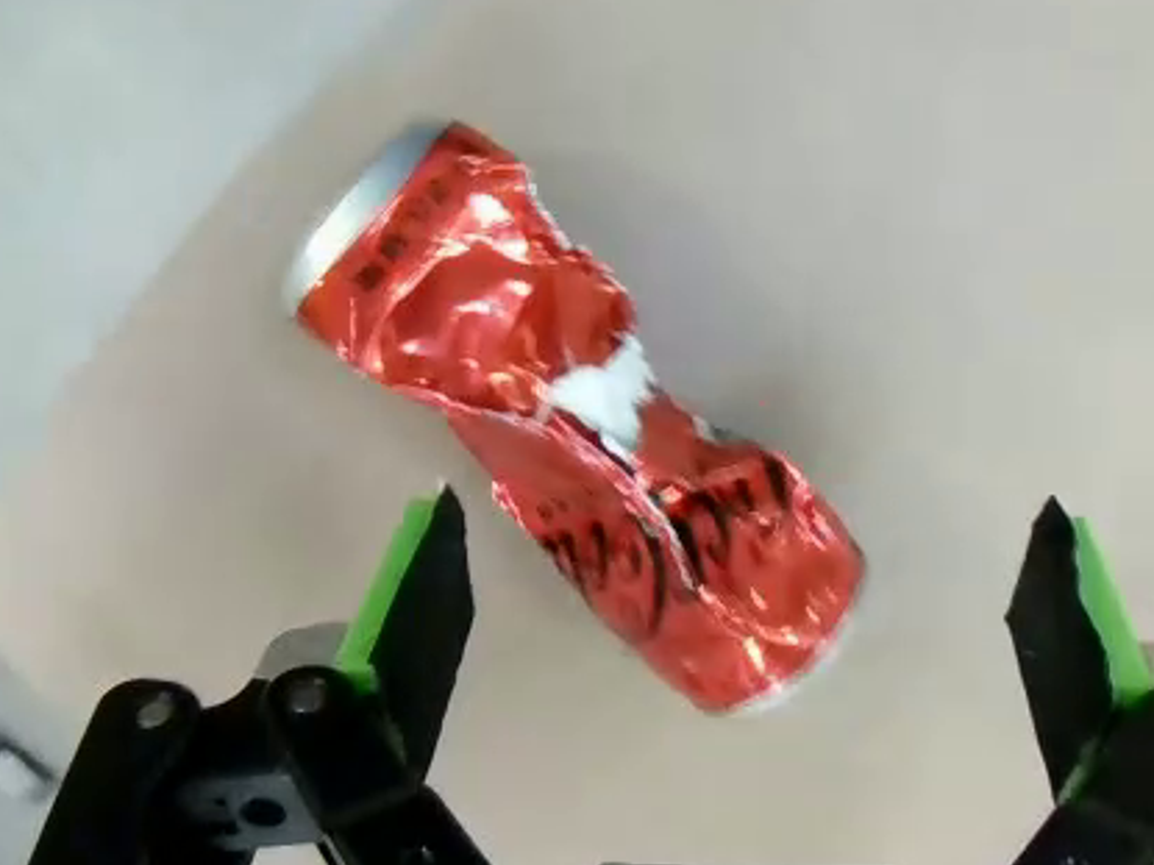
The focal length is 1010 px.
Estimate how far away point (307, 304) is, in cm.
17.3
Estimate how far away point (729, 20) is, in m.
0.222
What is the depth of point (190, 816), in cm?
8.9
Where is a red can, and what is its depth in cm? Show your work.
Location: (574, 429)
Opposite edges: (353, 188), (824, 650)
Size in the image = sqrt((824 - 353)**2 + (650 - 188)**2) = 660 px
Real size ~ 12.6 cm
Distance from the camera = focal length * real size / size in the image = 1010 * 12.6 / 660 = 19.3 cm
